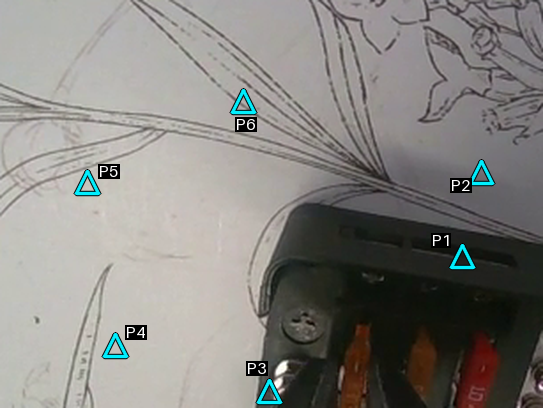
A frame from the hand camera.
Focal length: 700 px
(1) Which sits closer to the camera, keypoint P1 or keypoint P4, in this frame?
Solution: Keypoint P1
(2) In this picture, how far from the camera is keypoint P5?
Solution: 17.4 cm
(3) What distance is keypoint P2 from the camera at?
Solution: 15.8 cm
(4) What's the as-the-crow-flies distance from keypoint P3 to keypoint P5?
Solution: 6.7 cm
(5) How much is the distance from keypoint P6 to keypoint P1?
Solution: 6.0 cm
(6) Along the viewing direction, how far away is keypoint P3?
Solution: 15.2 cm
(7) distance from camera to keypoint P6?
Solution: 16.2 cm
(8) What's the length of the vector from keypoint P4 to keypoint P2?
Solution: 10.5 cm
